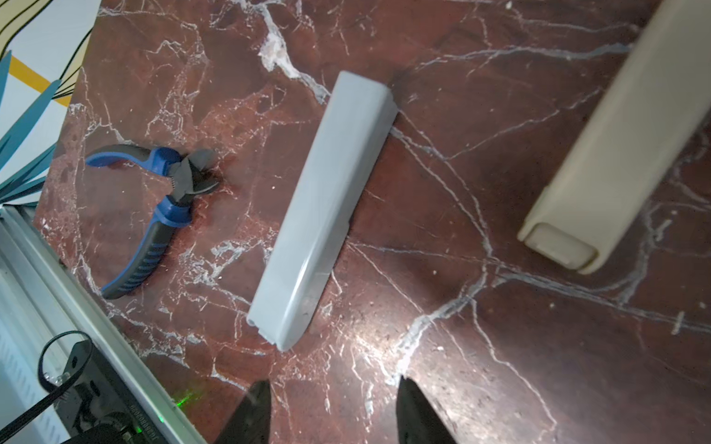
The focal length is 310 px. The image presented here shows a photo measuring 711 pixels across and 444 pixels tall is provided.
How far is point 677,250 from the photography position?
0.447 ft

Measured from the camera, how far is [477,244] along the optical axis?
0.530 feet

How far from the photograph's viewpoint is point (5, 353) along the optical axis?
314 millimetres

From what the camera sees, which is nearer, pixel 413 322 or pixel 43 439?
pixel 413 322

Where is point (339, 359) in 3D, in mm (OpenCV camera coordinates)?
(-10, 76, 185)

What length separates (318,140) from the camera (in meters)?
0.154

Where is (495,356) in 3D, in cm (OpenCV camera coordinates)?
(6.7, 6.0, 15.7)

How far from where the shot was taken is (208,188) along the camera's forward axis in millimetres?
207

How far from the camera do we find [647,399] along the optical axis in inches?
5.43

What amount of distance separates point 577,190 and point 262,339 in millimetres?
186

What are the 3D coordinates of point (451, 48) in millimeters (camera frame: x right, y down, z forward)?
(50, -86, 169)

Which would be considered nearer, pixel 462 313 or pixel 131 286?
pixel 462 313

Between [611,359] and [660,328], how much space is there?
0.069 ft

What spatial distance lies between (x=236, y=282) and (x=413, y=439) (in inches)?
6.56

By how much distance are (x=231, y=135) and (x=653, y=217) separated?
0.235m

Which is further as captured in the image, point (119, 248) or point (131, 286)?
point (119, 248)

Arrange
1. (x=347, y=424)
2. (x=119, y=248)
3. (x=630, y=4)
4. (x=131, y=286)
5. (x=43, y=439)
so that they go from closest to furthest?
(x=630, y=4) < (x=347, y=424) < (x=131, y=286) < (x=119, y=248) < (x=43, y=439)

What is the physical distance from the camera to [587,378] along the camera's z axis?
0.475 feet

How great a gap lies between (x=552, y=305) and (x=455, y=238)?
1.94 inches

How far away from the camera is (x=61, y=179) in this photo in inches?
11.74

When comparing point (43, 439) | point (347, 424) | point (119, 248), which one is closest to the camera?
point (347, 424)

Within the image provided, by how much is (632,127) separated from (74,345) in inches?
15.76

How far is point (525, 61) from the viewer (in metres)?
0.157
